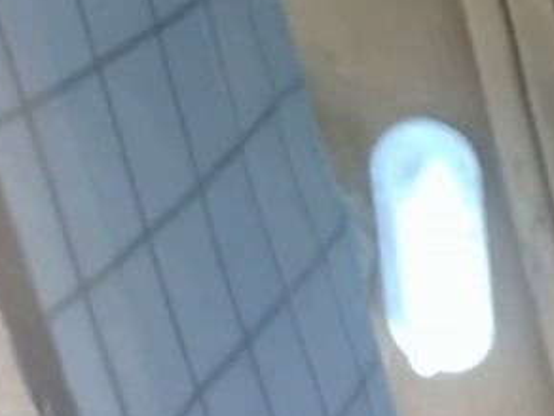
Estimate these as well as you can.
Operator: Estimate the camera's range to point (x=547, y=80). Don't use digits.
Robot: Six inches.
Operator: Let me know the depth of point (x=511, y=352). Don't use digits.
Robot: Seven inches.
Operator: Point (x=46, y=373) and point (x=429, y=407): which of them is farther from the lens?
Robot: Point (x=46, y=373).
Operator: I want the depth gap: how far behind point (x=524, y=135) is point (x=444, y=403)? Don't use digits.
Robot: One inch.
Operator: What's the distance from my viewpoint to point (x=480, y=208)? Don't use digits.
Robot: Six inches.
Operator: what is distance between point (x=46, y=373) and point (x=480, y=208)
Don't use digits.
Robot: Four inches.
